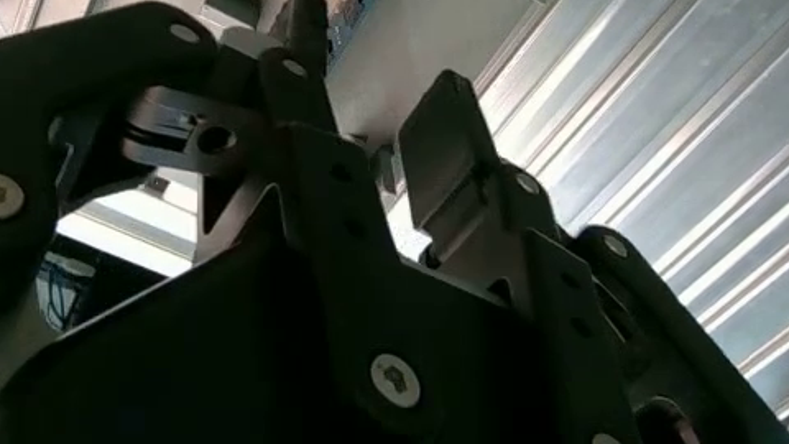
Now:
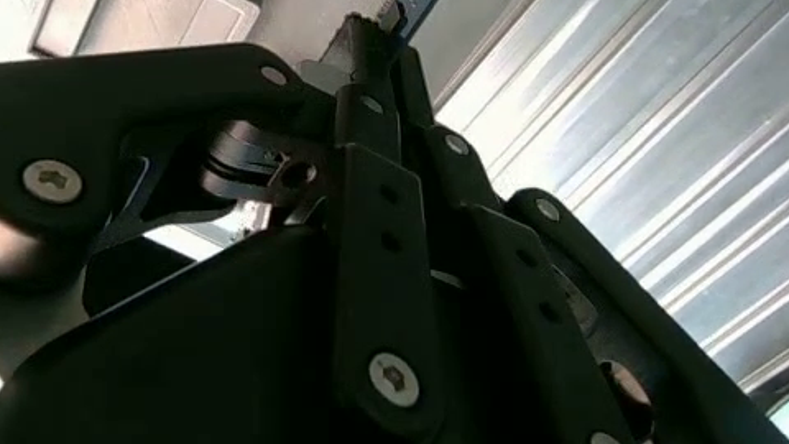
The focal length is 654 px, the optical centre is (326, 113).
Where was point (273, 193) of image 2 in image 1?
moved
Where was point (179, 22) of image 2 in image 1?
hidden
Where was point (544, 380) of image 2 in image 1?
on the gripper
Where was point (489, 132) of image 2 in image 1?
[508, 148]
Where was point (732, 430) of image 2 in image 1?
on the gripper
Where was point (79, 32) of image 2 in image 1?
hidden
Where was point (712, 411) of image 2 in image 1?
on the gripper
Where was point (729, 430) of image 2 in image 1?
on the gripper
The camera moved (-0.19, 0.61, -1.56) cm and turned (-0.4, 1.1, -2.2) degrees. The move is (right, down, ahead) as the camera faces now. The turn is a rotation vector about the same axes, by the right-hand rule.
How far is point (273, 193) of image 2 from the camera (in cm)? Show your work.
In image 1: it moved, so can't triangulate
Estimated depth ≈ 11.4 cm
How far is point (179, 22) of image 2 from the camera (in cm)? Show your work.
In image 1: hidden, so can't triangulate
Estimated depth ≈ 22.4 cm
